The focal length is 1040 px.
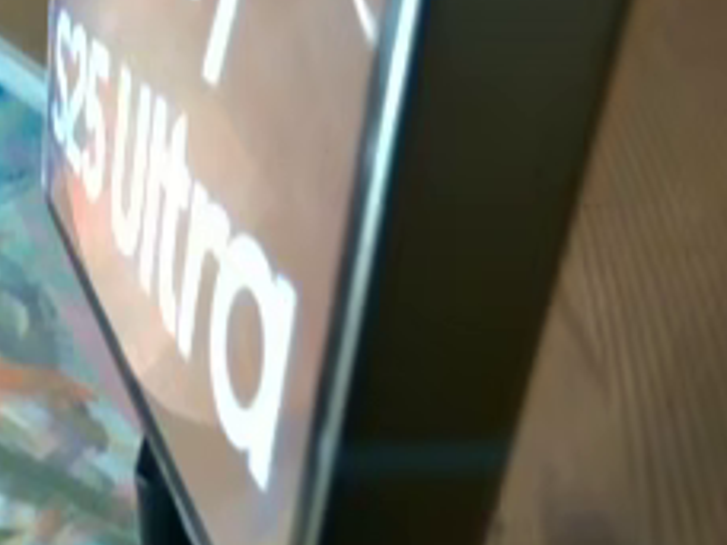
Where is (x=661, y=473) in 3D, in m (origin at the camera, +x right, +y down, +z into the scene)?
(0.119, 0.083, 0.447)

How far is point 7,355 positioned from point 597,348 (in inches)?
28.90

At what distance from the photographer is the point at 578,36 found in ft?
0.12

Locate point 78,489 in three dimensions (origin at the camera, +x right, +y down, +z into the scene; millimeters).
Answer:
(-339, 258, 1184)

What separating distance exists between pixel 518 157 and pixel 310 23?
0.01 meters

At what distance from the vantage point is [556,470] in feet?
1.63

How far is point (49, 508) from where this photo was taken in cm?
120.3

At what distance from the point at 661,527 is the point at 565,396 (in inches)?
4.12

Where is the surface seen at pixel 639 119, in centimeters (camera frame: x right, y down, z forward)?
(14.9, -8.3, 62.4)

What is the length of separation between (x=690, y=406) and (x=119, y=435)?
2.632 ft

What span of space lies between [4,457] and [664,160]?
85.8cm

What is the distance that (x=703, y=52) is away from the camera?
0.61m

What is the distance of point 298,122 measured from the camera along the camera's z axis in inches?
1.67

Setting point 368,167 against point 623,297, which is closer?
point 368,167

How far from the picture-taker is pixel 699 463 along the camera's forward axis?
0.43m

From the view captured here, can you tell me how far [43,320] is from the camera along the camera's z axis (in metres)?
1.04

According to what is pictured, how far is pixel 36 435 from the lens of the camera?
1.14 metres

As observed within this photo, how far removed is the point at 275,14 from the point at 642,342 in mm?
479

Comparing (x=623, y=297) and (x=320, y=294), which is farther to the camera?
(x=623, y=297)

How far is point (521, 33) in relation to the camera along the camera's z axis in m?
0.04
